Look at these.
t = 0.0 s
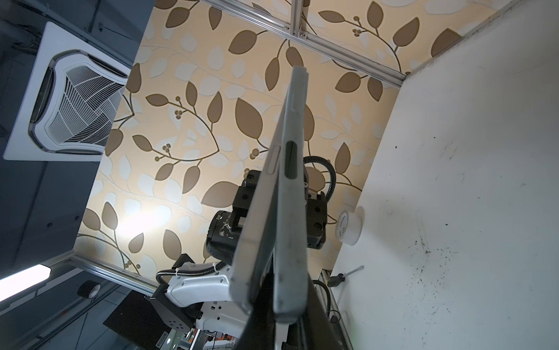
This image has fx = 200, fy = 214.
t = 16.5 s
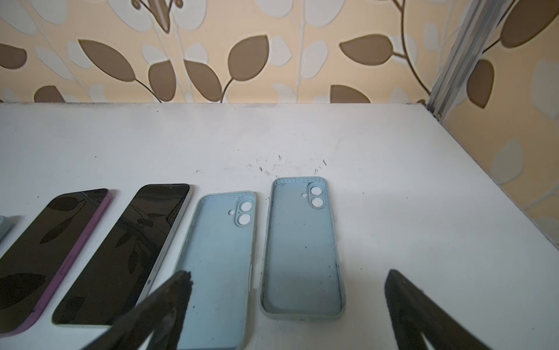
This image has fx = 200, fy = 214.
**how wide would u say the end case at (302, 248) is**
About 7 cm, judging by the image.

